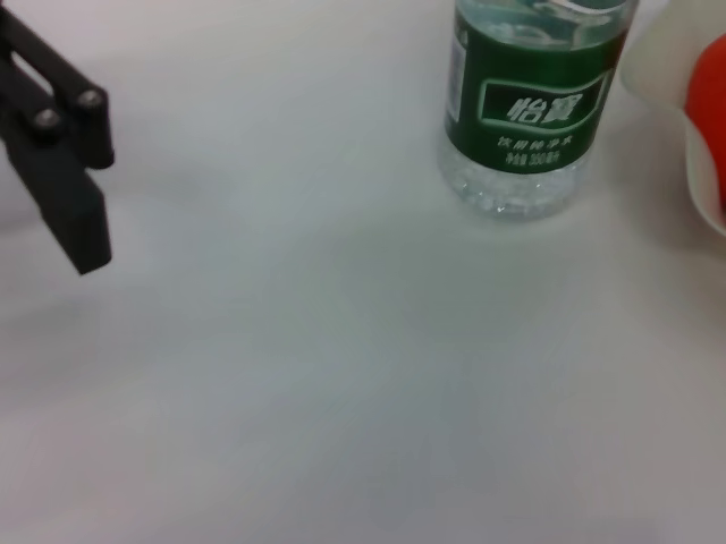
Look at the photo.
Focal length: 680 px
Please compare the spot at 227,375 and the spot at 610,207 and say which is nearer to the camera.
The spot at 227,375
Tell me which of the bottle @ 526,112 and the spot at 233,60 is more distant from the lens.
The spot at 233,60
How far away does the spot at 86,360 sit from the point where this was shot, in centimeters?
24.4cm
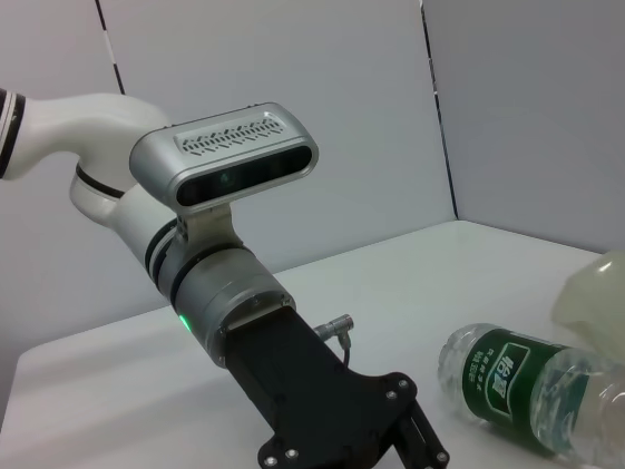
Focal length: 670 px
Please compare the spot at 423,378 and the bottle @ 548,400 and say which is nearer to the camera.
The bottle @ 548,400
Tell me which of the spot at 116,450 and the spot at 226,322 is more distant from the lens.
The spot at 116,450
How far away does the spot at 465,59 sit from the point where this was shot, in centimeters?
84.1cm
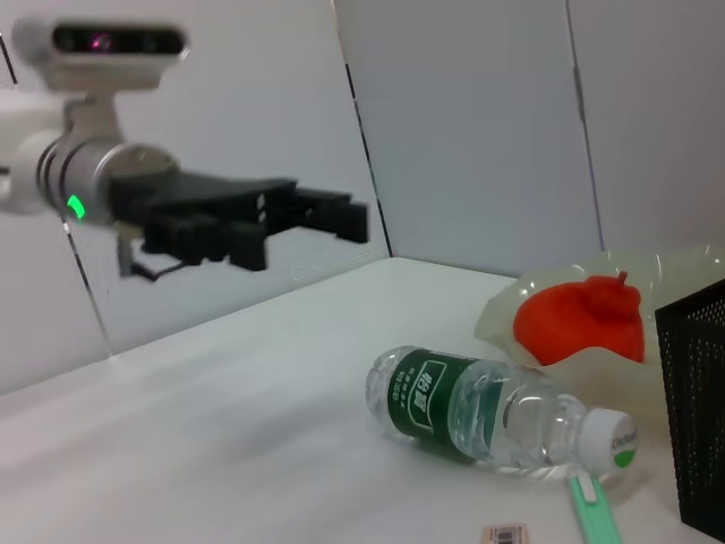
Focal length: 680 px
Please compare the spot at 665,323 and the bottle @ 487,409 and say which is nearer to the camera.
The spot at 665,323
Tell me which of the spot at 120,286 and the spot at 347,399 is more distant from the lens.
The spot at 120,286
How far away does the spot at 438,68 sit from the point where this was shot, in centimeters?
77.1cm
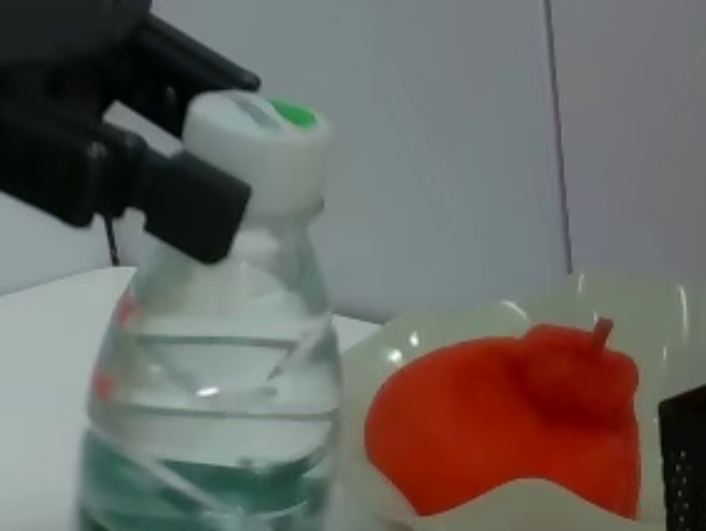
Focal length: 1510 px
Please compare the orange @ 507,425 and the white-and-green cap @ 258,150 and say which is nearer to the camera.
The white-and-green cap
Tell me which of the spot at 213,454 and the spot at 687,51 is more distant from the lens.
The spot at 687,51
How far away does the spot at 367,492 sit from the point where this was shot, in centimeters?
44.5cm
